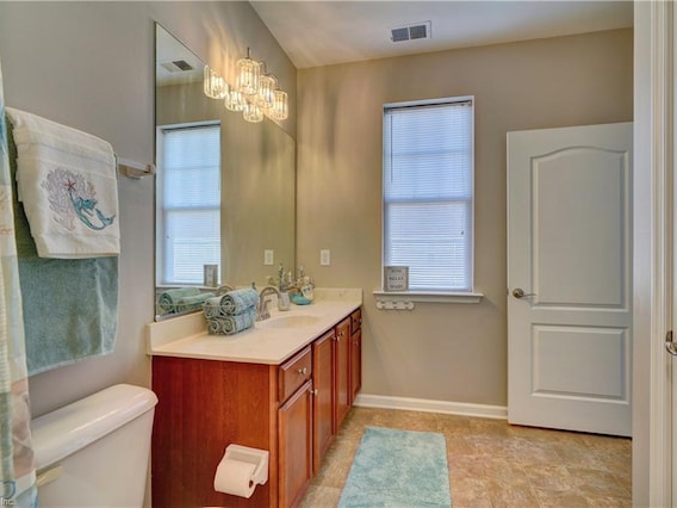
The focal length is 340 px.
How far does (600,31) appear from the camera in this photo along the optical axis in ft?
7.39

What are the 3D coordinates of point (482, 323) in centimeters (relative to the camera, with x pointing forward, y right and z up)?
(245, 105, -51)

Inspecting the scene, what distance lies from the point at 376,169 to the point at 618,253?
171 centimetres

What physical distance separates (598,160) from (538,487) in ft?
6.43

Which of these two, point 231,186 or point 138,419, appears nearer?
point 138,419

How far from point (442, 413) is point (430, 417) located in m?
0.12

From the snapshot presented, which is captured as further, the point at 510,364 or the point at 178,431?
the point at 510,364

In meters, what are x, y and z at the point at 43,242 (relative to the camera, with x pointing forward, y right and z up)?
(0.87, -0.71, 0.03)

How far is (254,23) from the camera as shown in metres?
2.17

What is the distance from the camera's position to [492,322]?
7.98 feet

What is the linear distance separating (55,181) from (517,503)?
2194mm

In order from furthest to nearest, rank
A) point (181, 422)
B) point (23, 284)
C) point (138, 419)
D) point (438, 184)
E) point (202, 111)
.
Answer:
point (438, 184) > point (202, 111) > point (181, 422) > point (138, 419) > point (23, 284)

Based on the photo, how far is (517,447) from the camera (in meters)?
2.05

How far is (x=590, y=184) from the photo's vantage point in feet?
7.08

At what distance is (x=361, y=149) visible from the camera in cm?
267

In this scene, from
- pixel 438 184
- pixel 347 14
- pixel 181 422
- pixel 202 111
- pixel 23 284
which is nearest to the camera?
pixel 23 284

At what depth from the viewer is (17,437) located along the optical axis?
0.73 metres

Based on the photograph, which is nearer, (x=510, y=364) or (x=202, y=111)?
(x=202, y=111)

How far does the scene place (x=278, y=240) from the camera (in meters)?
2.49

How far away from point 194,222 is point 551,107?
245 centimetres

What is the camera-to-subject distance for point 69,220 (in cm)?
94

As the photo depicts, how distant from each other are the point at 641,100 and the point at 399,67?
1.77 metres

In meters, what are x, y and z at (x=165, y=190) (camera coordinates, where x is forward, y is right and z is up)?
(1.48, -0.73, 0.27)
